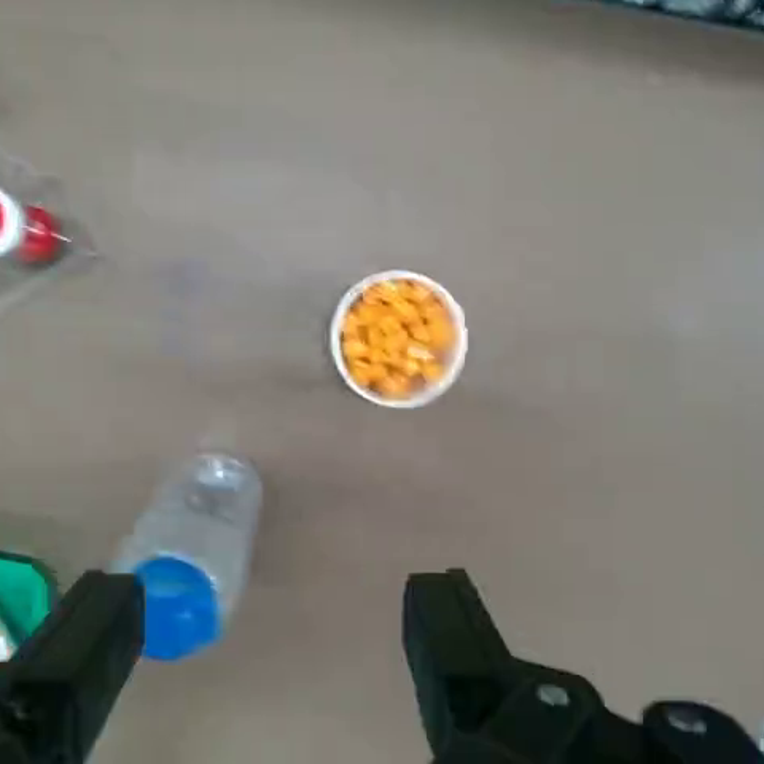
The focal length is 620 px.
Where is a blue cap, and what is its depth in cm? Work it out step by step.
Location: (182, 619)
Endpoints: (173, 557), (183, 656)
Apparent size = √((183 - 173)² + (656 - 557)²) = 100 px
Real size ≈ 6.0 cm
Depth = focal length · real size / apparent size = 620 · 6.0 / 100 = 37.2 cm
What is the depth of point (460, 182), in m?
0.576
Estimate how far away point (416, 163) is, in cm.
57.3
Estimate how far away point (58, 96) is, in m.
0.557
